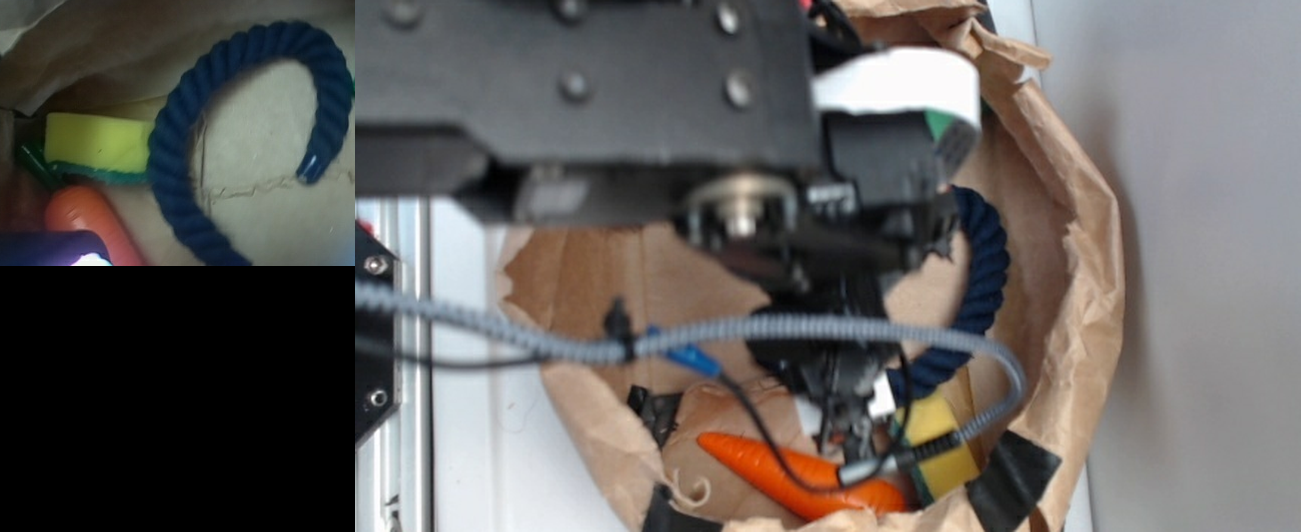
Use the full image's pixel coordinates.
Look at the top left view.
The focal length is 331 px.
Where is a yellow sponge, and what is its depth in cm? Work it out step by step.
Pixel: (96, 144)
Endpoints: (94, 178), (99, 116)
Size in the image = sqrt((99 - 94)**2 + (178 - 116)**2) = 62 px
True size ~ 2.8 cm
Distance from the camera = focal length * true size / size in the image = 331 * 2.8 / 62 = 14.9 cm
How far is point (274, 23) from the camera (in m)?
0.165
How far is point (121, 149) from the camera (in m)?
0.145
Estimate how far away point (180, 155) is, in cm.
14.8
